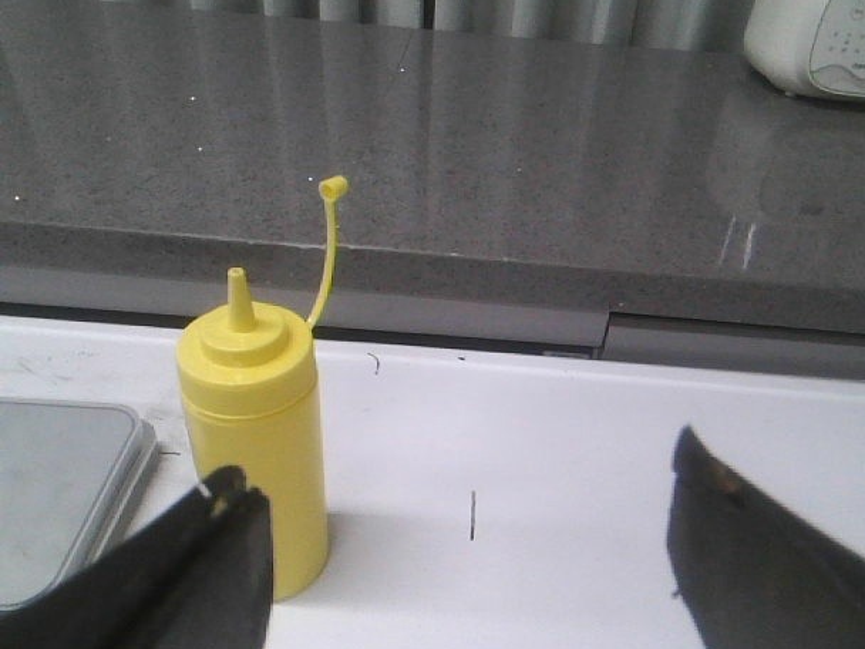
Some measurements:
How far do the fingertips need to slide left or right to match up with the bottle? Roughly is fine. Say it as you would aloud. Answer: Left by four inches
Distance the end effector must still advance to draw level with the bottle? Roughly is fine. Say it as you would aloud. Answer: Seven inches
